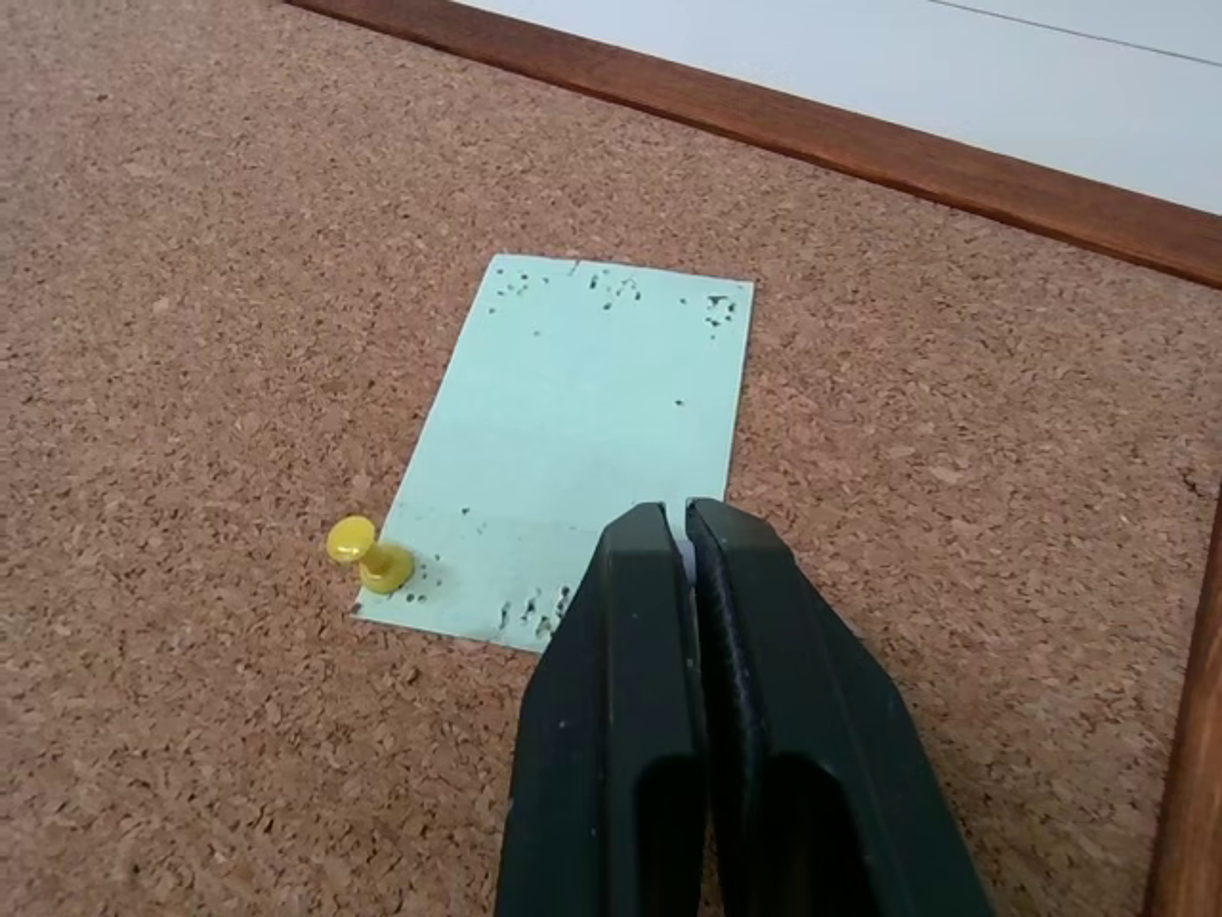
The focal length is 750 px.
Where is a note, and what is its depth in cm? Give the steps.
Position in the image: (573, 442)
Opposite edges: (425, 425), (726, 484)
Size in pixels = sqrt((726 - 425)**2 + (484 - 425)**2) = 307 px
True size ~ 5.1 cm
Distance = focal length * true size / size in pixels = 750 * 5.1 / 307 = 12.5 cm
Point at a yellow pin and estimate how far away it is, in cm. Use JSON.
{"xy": [369, 554], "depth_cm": 10.3}
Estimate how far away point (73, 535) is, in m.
0.12
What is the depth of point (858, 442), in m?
0.12
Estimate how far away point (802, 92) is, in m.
0.20
